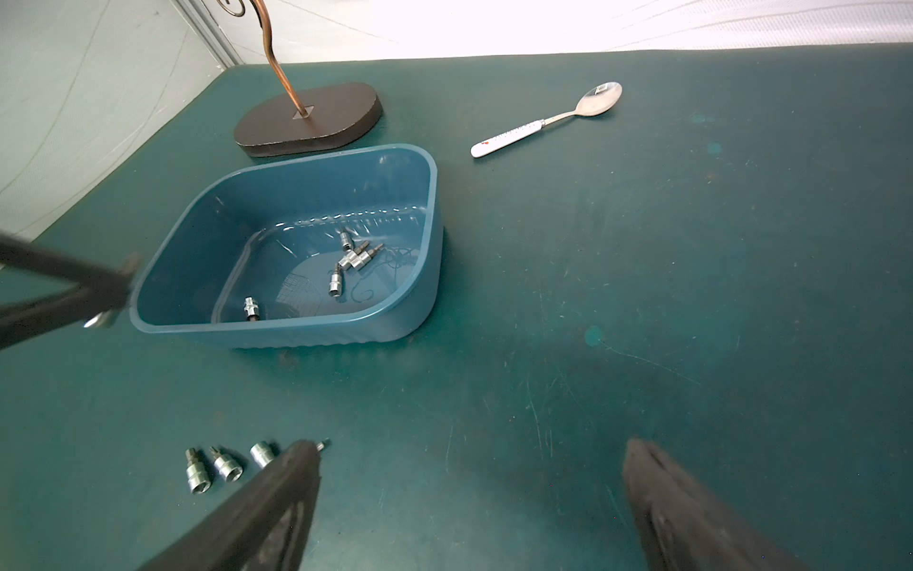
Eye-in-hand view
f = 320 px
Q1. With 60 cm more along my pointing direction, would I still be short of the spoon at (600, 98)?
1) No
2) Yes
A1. 1) No

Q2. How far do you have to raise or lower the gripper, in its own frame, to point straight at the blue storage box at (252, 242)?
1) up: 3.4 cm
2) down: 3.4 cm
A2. 2) down: 3.4 cm

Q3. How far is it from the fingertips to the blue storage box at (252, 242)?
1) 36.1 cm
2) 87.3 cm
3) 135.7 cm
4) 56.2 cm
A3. 1) 36.1 cm

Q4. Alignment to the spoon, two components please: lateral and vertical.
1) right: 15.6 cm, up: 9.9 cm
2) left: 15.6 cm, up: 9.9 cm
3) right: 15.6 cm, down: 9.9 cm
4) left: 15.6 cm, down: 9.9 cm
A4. 1) right: 15.6 cm, up: 9.9 cm

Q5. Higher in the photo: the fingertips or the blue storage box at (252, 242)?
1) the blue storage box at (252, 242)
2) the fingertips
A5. 1) the blue storage box at (252, 242)

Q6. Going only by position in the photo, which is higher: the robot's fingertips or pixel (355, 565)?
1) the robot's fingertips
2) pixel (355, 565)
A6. 1) the robot's fingertips

